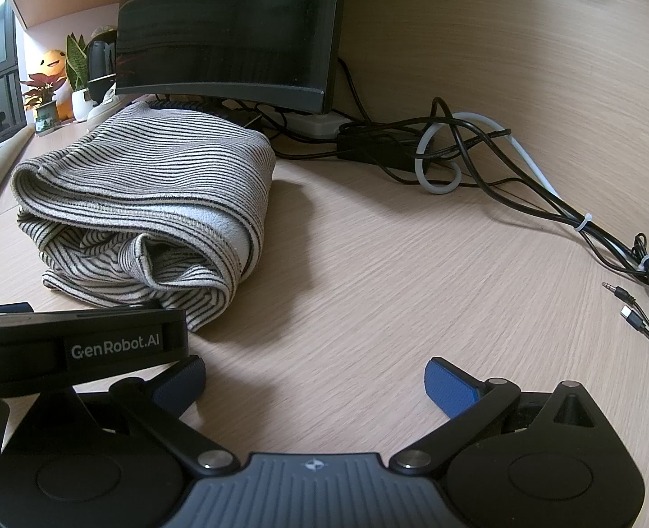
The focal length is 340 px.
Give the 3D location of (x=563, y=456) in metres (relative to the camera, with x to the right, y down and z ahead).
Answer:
(0.049, 0.037, 0.047)

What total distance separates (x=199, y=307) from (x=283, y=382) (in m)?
0.05

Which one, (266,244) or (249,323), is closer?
(249,323)

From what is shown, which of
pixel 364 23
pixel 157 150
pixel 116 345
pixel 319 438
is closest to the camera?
pixel 116 345

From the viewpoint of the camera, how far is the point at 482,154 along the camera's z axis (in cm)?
34.2

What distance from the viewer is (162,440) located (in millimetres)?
56

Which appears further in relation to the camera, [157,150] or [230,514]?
[157,150]

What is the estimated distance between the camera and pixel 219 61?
28.8cm

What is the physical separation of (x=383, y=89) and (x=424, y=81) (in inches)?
2.62

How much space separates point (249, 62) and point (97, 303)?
9.00 inches

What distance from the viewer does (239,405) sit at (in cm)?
13.4

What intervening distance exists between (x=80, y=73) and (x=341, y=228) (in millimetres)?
1186

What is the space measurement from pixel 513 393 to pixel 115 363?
0.11 m

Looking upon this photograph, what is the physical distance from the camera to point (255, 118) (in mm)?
368

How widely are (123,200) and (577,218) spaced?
0.35m

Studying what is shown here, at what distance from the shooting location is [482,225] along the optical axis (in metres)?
0.27

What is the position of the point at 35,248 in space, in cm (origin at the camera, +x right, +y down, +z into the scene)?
(-27.2, -2.0, 23.2)

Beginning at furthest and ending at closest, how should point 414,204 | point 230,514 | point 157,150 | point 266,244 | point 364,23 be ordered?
point 364,23 → point 414,204 → point 266,244 → point 157,150 → point 230,514

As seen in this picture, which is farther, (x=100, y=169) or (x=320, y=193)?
(x=320, y=193)

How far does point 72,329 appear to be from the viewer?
0.06 metres

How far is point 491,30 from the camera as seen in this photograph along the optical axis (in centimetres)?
26.2

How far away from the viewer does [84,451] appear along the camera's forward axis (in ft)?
0.15

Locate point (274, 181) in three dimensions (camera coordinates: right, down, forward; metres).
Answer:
(-0.050, -0.083, 0.329)
